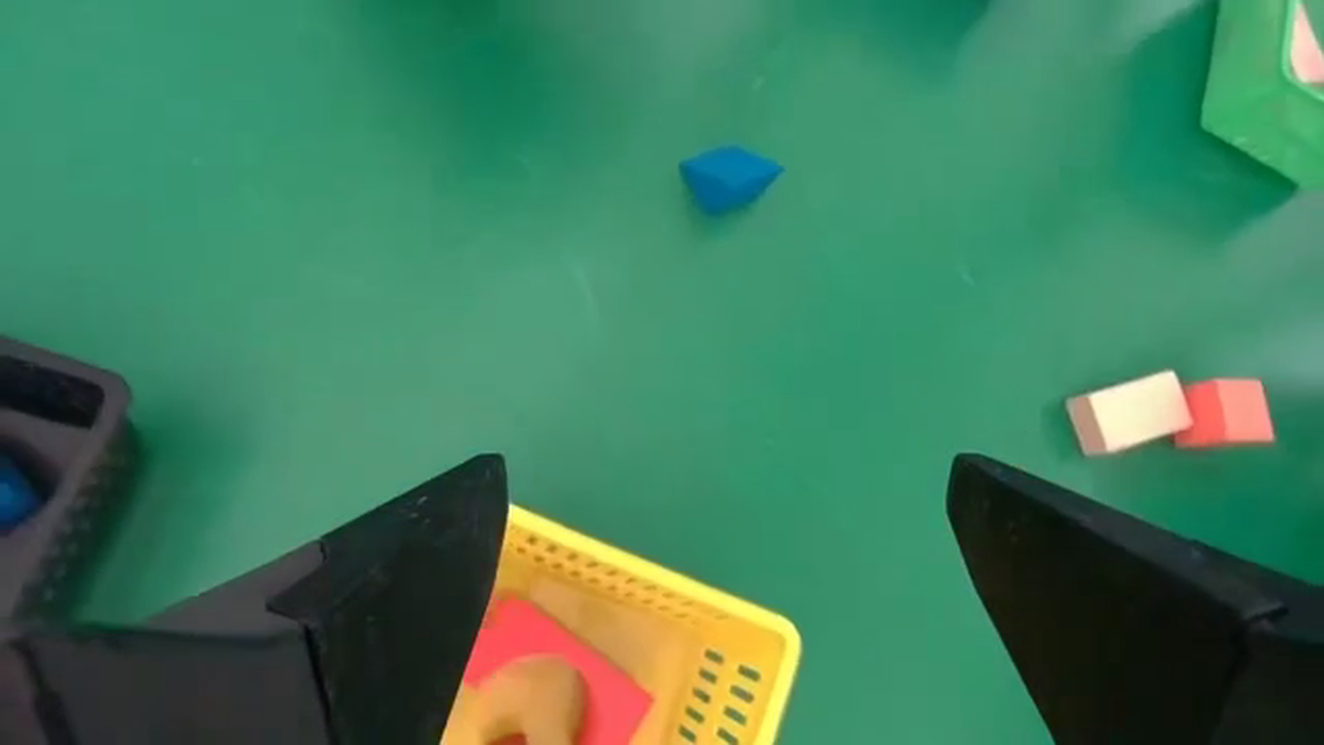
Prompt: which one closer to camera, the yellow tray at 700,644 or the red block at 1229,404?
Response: yellow tray

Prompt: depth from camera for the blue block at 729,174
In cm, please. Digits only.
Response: 28.6

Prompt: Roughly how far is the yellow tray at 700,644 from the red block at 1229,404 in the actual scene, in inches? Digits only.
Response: 11.3

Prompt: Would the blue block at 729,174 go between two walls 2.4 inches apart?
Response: Yes

